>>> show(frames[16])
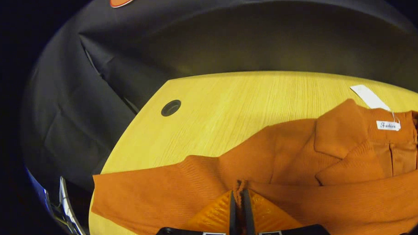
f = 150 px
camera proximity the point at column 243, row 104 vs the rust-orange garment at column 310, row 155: the rust-orange garment at column 310, row 155
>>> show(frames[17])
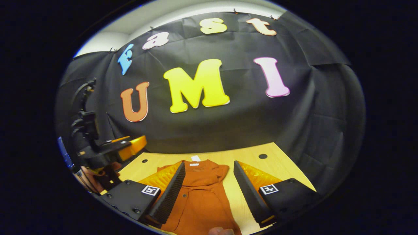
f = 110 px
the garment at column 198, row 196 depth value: 0.332 m
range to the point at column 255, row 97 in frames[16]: 0.257 m
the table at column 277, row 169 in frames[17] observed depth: 0.400 m
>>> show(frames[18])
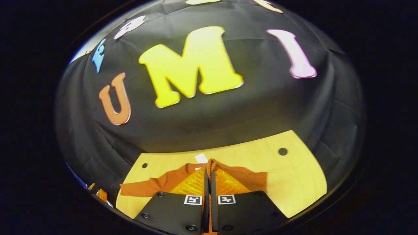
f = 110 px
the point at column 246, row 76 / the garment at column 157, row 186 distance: 0.711 m
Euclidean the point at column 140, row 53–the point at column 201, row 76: 0.321 m
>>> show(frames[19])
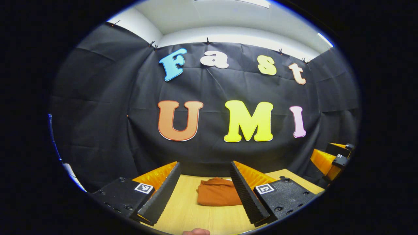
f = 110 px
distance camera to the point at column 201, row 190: 0.526 m
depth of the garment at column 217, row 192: 0.502 m
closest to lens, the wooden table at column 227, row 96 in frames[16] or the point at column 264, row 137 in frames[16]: the point at column 264, row 137 in frames[16]
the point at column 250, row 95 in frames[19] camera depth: 0.734 m
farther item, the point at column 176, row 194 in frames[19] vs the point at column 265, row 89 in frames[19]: the point at column 265, row 89 in frames[19]
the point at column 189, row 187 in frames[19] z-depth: 0.571 m
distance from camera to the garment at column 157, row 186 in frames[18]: 0.394 m
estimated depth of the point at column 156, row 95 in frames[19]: 0.771 m
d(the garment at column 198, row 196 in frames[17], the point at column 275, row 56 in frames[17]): 1.023 m
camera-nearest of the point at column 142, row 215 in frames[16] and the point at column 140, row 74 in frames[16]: the point at column 142, row 215 in frames[16]
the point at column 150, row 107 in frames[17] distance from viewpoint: 0.638 m
